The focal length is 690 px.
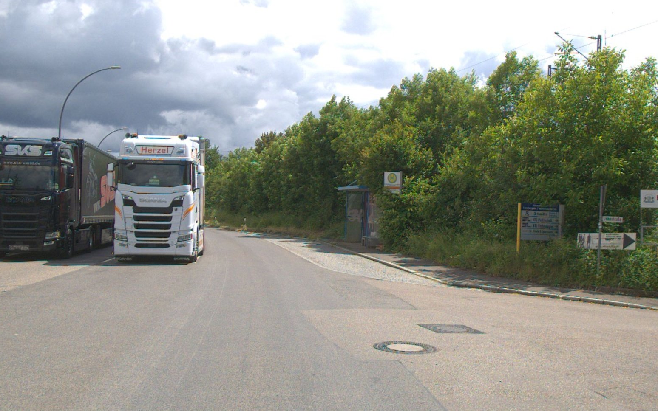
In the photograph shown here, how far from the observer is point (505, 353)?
26.8 ft

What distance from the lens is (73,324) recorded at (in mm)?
9519

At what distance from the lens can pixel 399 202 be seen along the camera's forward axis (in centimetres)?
3035

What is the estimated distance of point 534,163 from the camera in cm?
2293

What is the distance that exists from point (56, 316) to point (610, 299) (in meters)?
12.3

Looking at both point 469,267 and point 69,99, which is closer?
point 469,267

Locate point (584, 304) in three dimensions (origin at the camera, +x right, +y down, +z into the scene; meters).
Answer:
(5.78, 2.14, 15.50)

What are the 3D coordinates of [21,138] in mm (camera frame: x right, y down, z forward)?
(-9879, -2052, 22040)

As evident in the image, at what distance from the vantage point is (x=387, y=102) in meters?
35.8

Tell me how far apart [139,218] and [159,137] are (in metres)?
3.23

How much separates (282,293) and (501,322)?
474 centimetres

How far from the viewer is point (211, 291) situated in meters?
14.2

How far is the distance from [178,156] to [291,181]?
33.6 meters

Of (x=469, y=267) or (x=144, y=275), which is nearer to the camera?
(x=144, y=275)

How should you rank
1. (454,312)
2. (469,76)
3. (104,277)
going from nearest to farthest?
1. (454,312)
2. (104,277)
3. (469,76)

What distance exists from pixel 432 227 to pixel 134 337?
67.8 ft

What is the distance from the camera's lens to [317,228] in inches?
1955

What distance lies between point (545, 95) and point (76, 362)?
16.7 metres

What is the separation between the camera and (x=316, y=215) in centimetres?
4938

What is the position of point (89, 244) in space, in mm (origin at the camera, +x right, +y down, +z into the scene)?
(-9198, 1445, 26387)

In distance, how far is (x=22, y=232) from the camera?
71.9ft

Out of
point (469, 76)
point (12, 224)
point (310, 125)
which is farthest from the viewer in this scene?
point (310, 125)

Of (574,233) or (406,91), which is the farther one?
(406,91)
